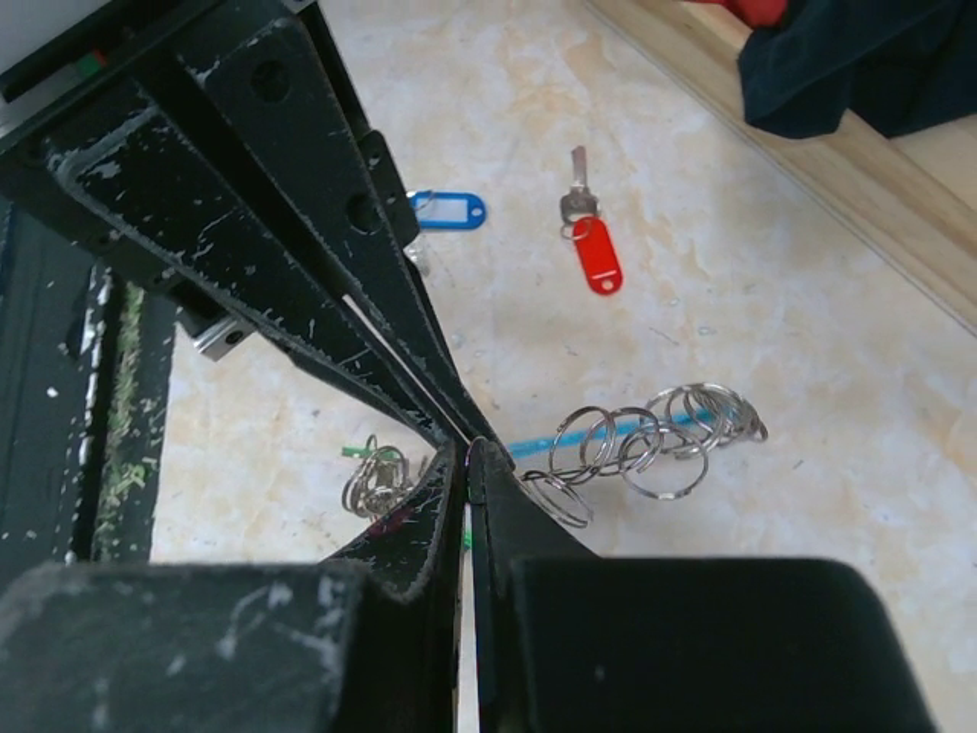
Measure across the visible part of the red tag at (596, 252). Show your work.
Physical span ≈ 4.9 cm
Edges: (585, 217), (610, 294)
Apparent span = √((610 − 585)² + (294 − 217)²) = 81 px
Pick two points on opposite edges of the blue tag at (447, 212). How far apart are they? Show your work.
Physical span ≈ 2.4 cm
Edges: (447, 191), (447, 229)
Apparent span = 229 − 191 = 38 px
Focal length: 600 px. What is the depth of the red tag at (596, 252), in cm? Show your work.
Depth = focal length × physical span / apparent span = 600 × 4.9 / 81 = 36.3 cm
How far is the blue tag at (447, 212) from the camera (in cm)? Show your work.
Depth = focal length × physical span / apparent span = 600 × 2.4 / 38 = 37.9 cm
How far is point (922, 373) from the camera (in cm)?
34.7
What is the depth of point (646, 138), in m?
0.371
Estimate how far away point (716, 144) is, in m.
0.370
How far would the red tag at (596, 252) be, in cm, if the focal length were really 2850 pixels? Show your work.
Depth = focal length × physical span / apparent span = 2850 × 4.9 / 81 = 172.4 cm
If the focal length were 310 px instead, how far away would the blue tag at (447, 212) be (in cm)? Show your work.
Depth = focal length × physical span / apparent span = 310 × 2.4 / 38 = 19.6 cm
